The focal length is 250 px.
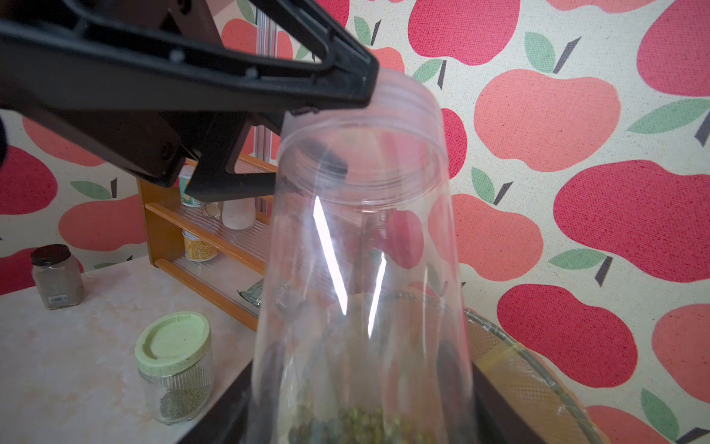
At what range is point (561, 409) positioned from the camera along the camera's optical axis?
0.228 metres

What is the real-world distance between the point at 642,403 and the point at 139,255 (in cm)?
106.4

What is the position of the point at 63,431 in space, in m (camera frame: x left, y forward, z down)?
(0.386, 0.328, 0.266)

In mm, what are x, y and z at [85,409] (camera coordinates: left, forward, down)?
(381, 349, 256)

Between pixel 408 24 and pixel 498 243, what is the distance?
1.411 ft

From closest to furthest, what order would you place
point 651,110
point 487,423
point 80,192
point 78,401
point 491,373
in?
point 487,423
point 491,373
point 651,110
point 78,401
point 80,192

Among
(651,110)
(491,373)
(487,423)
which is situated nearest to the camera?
(487,423)

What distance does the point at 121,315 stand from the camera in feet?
1.554

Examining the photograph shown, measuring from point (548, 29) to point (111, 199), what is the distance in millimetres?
904

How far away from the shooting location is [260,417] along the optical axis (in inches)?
2.40

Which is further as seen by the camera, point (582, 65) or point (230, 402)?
point (582, 65)

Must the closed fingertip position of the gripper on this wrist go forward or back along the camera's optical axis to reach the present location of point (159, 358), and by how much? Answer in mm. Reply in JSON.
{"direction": "forward", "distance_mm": 205}

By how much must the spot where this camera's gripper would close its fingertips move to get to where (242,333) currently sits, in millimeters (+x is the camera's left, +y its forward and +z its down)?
(228, 397, 170)

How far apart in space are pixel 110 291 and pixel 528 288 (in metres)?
0.821

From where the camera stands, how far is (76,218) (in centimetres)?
53.7

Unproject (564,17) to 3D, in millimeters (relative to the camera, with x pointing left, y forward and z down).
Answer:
(-302, 359, -266)

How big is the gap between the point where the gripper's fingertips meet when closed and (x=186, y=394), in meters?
0.368

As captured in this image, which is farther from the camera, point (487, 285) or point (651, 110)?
point (487, 285)

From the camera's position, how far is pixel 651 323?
361 millimetres

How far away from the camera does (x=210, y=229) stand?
1.647ft

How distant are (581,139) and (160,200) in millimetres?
780

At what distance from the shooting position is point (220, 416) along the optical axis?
63 mm

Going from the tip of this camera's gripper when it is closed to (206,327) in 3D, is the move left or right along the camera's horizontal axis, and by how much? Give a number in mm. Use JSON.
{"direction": "left", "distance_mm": 206}

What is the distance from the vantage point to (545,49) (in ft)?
1.237

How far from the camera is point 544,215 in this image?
0.415 metres

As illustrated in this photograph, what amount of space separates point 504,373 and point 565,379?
0.955ft
